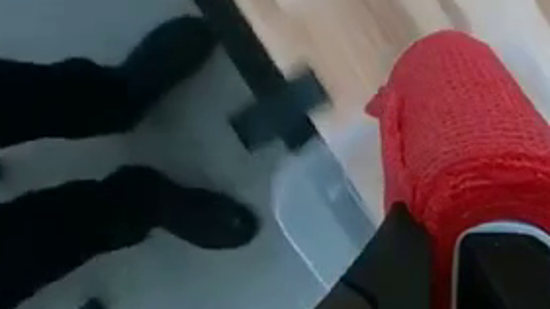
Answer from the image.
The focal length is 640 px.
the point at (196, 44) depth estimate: 113.8 cm
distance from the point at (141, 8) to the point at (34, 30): 24.7 cm
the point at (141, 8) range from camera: 126.9 cm
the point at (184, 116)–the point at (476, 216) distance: 111.2 cm
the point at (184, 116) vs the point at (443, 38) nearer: The point at (443, 38)
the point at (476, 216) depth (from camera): 9.0 cm
